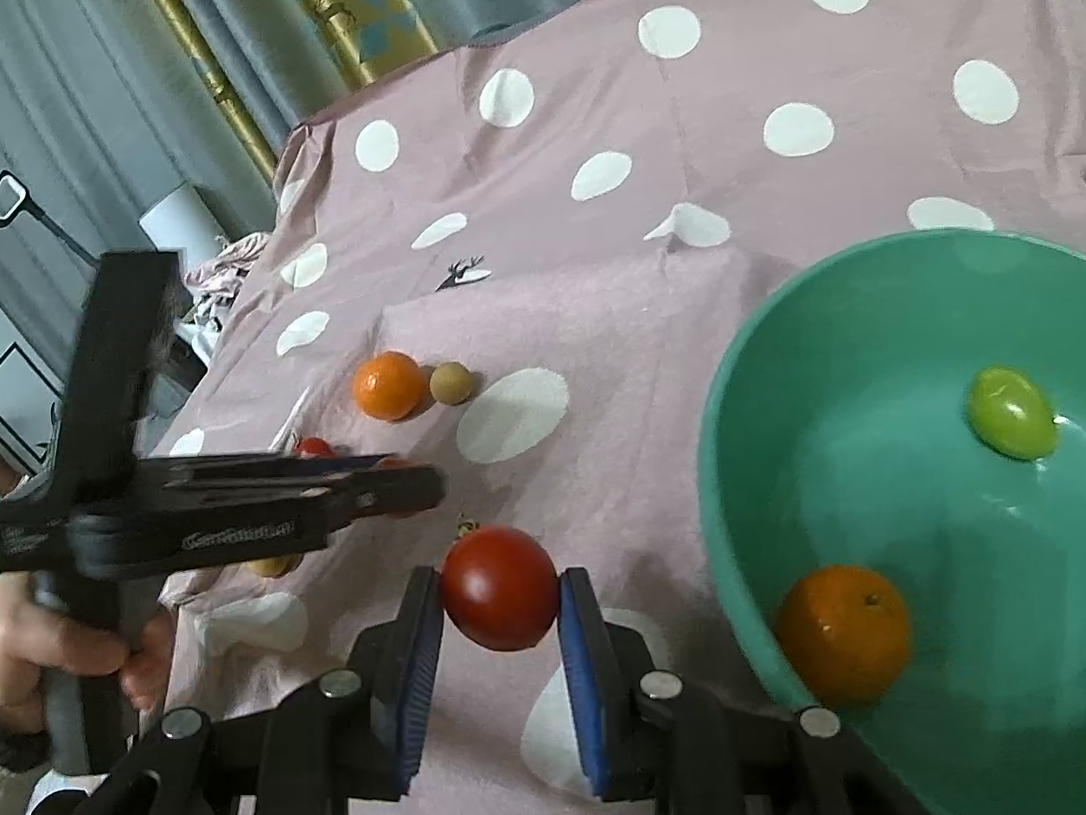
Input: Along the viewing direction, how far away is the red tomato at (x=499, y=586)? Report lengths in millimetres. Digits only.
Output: 109
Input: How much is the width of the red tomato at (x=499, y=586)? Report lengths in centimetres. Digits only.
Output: 2.6
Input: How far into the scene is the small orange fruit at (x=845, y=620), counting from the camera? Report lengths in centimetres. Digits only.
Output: 11.3
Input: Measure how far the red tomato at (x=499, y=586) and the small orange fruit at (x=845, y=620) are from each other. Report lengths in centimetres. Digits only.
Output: 9.2
